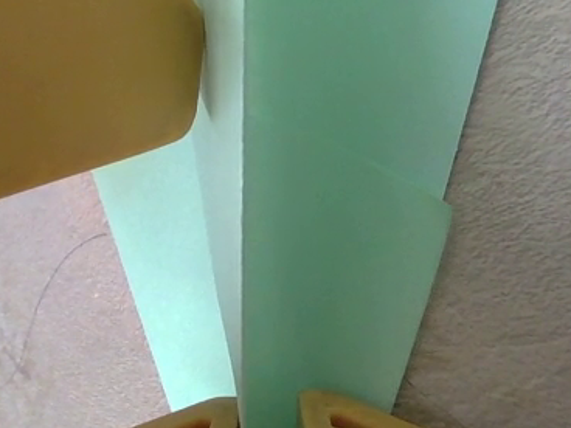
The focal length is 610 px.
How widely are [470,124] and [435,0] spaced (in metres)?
0.016

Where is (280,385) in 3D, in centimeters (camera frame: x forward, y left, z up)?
(8.8, 0.1, -2.4)

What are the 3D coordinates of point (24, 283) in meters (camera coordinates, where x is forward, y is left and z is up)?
(0.153, 0.066, -0.017)

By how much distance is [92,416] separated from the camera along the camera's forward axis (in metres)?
0.139

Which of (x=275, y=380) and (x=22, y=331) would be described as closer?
(x=275, y=380)

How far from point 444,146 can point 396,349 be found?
0.093 feet

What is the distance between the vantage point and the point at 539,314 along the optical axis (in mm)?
72

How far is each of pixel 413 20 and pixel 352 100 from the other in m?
0.012

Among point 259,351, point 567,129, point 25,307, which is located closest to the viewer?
point 567,129

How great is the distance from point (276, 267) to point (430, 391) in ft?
0.087

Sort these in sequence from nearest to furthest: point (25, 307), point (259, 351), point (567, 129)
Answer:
point (567, 129) < point (259, 351) < point (25, 307)

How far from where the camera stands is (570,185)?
2.69 inches

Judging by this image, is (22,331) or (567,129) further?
(22,331)

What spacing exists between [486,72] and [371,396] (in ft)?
0.152

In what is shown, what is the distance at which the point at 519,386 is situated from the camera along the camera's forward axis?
7.5 cm

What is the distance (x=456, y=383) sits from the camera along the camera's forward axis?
3.15 inches

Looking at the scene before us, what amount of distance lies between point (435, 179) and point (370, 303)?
0.063ft

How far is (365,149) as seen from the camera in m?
0.081

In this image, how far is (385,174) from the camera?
8.1 cm

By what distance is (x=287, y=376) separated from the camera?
8.8 centimetres

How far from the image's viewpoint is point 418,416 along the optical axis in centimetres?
8.4

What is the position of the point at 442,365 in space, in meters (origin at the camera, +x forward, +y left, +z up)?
(0.081, -0.021, -0.020)
